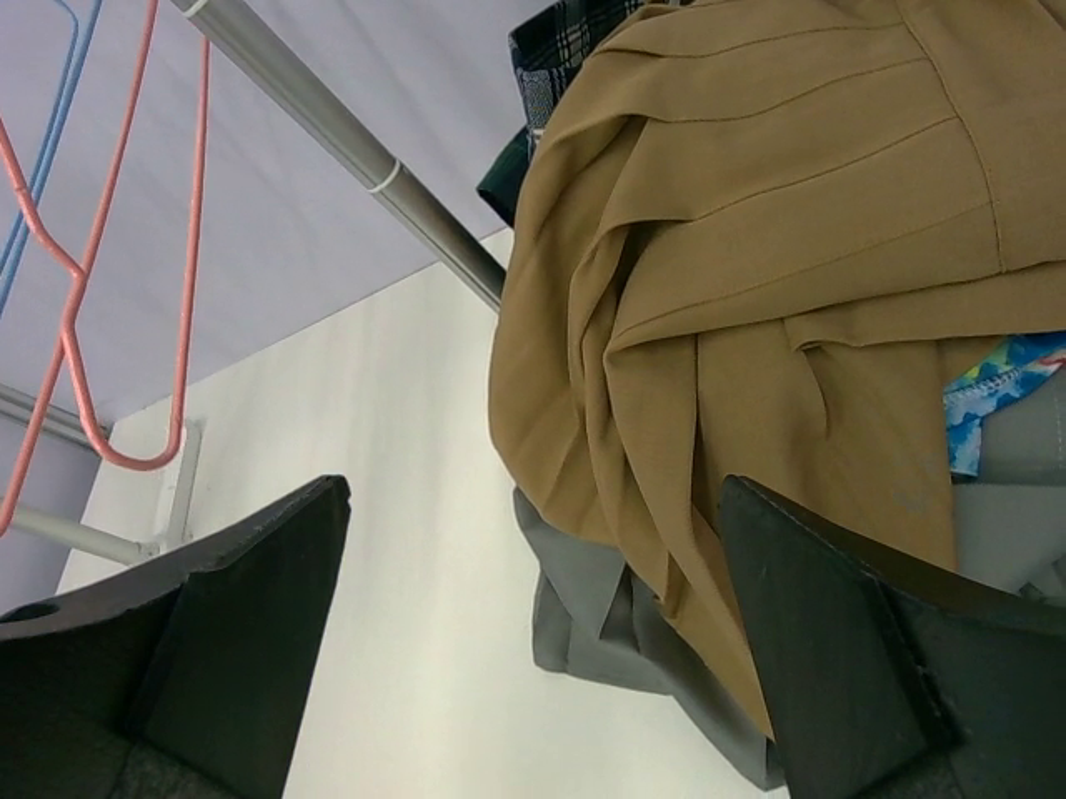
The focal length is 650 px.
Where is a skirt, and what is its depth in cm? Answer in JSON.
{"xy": [783, 250], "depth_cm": 26.1}
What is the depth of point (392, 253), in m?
0.705
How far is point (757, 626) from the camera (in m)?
0.124
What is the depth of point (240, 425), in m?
0.767
